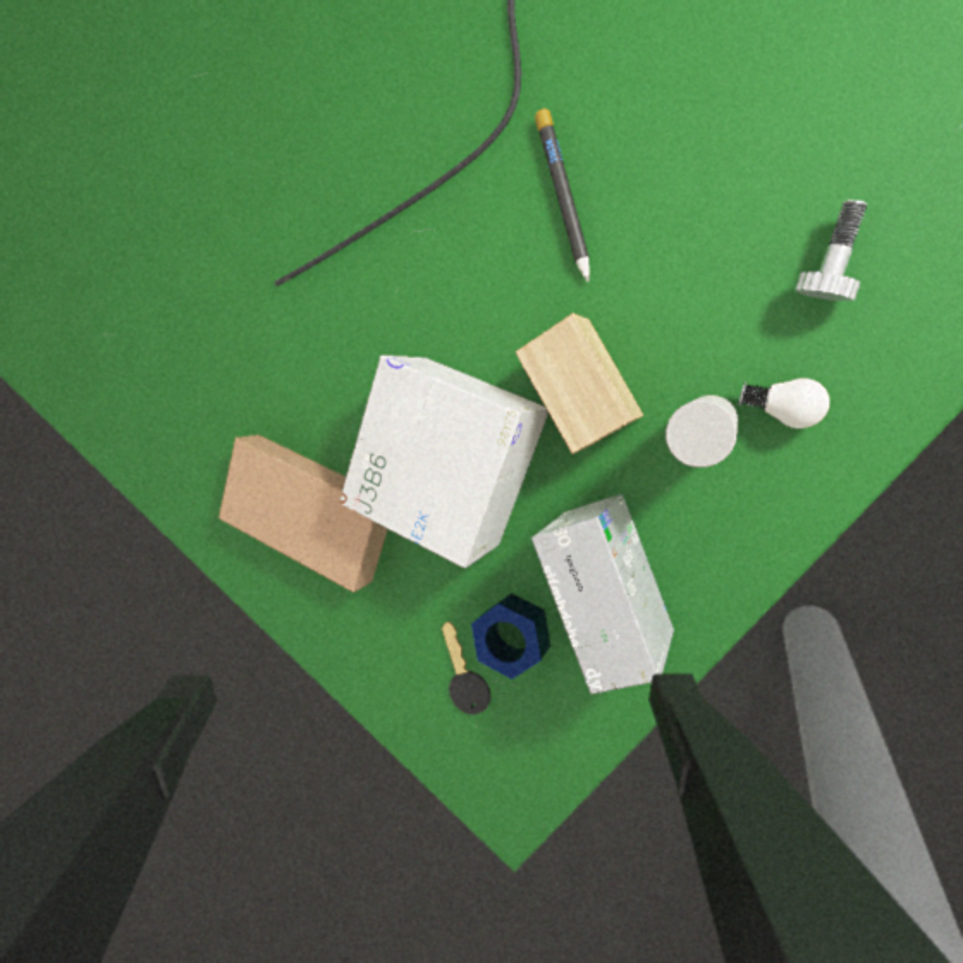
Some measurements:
- Euclidean distance to the pen from fingertips (inches): 10.7
- the nut approach-axis distance ahead of gripper (inches): 7.7
- the cylinder horizontal offset from tool tip (inches; positive means left): -3.7
- the box at <606, 594> offset left or right of the fingertips (inches; count left as positive): -2.6
- EE-frame vertical error the bolt (inches; use signs: + is up): 2.3
